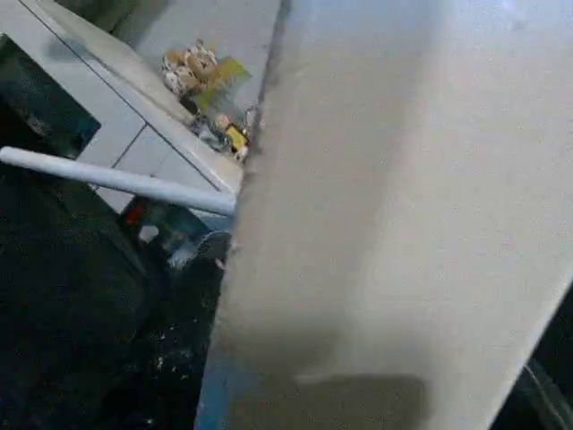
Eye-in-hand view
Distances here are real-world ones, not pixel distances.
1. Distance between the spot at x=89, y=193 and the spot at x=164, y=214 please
Approximately 14.4 centimetres
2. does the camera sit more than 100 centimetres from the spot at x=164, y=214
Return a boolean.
False
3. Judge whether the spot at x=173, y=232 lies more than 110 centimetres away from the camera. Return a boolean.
False
